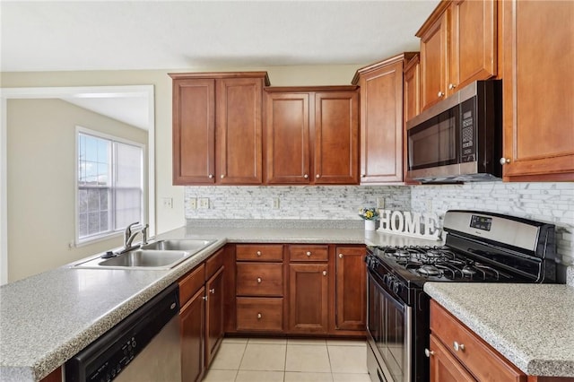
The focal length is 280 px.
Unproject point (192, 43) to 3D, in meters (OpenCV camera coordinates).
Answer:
(-0.82, -1.27, 2.42)

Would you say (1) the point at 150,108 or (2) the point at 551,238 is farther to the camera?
(1) the point at 150,108

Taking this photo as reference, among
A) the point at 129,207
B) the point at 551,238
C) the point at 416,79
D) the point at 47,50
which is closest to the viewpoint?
the point at 551,238

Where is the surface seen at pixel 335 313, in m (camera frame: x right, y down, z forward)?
(0.41, 1.02, 2.34)

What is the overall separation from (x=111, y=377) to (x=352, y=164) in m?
2.19

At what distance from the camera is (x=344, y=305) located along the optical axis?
7.63ft

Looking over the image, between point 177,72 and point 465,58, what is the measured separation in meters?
2.60

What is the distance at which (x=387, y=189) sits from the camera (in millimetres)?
2848

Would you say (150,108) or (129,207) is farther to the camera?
(129,207)

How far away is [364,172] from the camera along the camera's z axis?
8.11ft

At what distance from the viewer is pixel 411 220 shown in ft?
8.04

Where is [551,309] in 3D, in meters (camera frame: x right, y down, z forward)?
(0.90, 0.41, 0.96)

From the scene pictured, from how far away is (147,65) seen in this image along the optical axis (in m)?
2.85

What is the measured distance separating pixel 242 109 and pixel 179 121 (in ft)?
1.96

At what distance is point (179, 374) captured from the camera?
1.43 m

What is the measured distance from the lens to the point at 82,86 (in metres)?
2.92

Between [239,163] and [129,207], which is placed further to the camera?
[129,207]

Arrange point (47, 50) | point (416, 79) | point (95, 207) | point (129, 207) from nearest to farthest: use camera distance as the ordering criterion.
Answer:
point (416, 79), point (47, 50), point (95, 207), point (129, 207)

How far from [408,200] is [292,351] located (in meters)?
1.78

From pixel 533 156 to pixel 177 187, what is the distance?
2.80 metres

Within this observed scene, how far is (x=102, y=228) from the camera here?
4570 mm

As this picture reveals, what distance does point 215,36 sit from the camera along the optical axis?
7.55ft

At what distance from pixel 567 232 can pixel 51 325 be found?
2.03 meters
